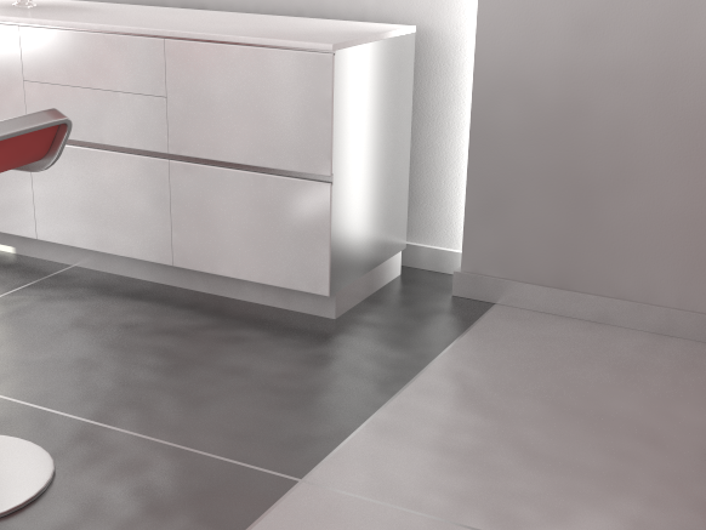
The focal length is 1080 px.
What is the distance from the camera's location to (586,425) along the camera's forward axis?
281cm

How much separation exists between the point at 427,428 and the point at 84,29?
1.81 meters

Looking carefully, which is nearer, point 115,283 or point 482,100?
point 482,100

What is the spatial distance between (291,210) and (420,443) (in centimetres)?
100

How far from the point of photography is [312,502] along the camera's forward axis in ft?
7.91

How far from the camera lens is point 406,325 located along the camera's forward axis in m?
3.46

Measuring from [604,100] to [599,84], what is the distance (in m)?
0.05

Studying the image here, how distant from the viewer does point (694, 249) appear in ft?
10.9

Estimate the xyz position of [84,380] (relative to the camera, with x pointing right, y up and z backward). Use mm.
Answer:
(-754, -324, -3001)

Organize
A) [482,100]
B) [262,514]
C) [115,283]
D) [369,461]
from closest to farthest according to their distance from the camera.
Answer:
[262,514], [369,461], [482,100], [115,283]

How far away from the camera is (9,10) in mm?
3881

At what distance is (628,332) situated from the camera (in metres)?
3.44

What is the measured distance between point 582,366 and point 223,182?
127cm

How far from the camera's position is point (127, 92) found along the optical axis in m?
3.56

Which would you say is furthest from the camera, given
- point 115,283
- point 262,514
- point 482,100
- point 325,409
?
point 115,283

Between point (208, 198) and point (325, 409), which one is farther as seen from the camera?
point (208, 198)

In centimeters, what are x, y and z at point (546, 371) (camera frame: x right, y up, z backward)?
(56, -31, -314)

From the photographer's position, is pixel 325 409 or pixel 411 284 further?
pixel 411 284

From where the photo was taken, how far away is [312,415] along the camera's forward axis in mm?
2827

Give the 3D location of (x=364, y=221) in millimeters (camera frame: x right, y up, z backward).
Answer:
(38, 144, -3575)

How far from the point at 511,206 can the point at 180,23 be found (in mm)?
1252

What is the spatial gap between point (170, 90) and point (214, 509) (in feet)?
5.21

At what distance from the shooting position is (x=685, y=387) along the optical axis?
3.05 metres
